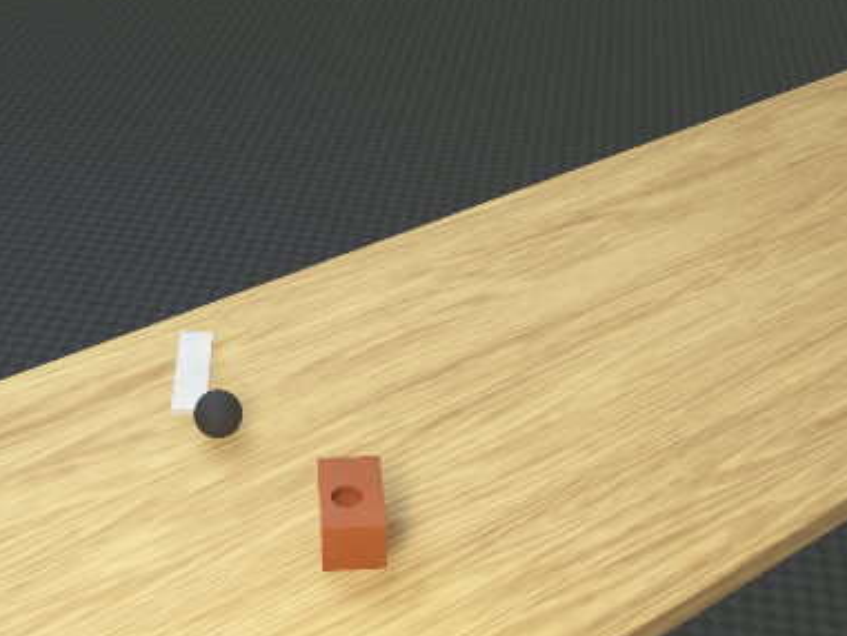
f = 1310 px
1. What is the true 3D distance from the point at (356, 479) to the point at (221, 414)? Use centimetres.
14 cm
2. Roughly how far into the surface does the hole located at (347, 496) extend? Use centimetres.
1 cm
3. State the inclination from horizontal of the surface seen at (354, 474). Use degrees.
1°
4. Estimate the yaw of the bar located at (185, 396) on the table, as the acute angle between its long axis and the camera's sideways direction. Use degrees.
85°
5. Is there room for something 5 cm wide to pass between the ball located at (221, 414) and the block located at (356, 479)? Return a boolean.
True
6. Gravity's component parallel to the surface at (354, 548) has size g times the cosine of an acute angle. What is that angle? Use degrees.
0°
